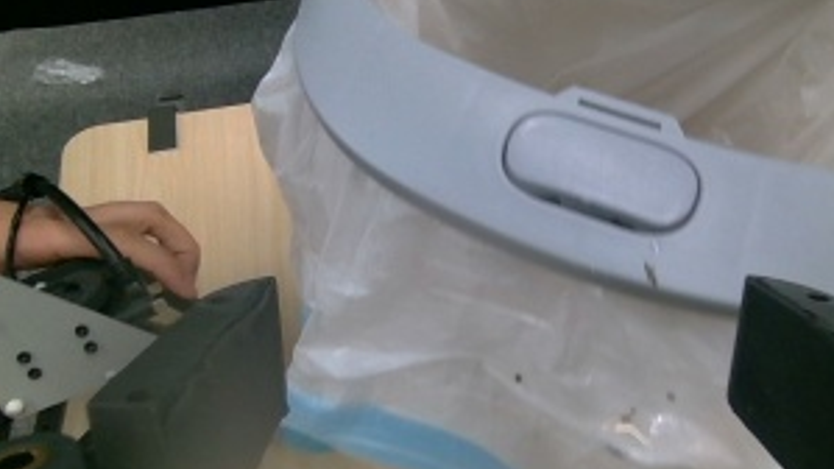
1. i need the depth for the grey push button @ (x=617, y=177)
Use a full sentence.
The grey push button @ (x=617, y=177) appears at a camera distance of 126 mm.
